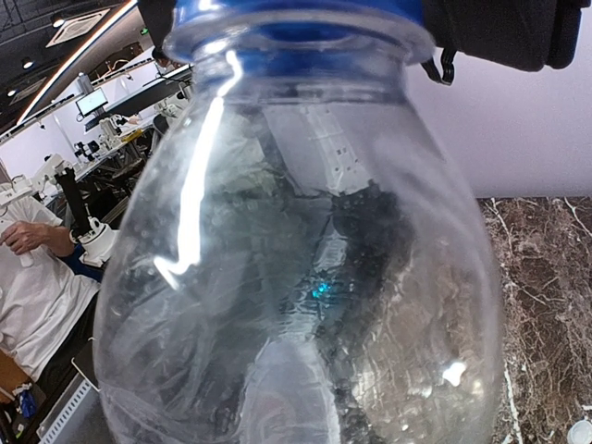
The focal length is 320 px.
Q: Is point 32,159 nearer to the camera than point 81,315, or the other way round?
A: Point 81,315.
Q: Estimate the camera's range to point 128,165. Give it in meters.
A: About 2.670 metres.
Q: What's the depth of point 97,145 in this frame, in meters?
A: About 2.747 metres.
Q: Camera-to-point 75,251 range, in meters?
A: About 0.902 metres.
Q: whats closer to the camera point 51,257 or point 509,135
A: Point 509,135.
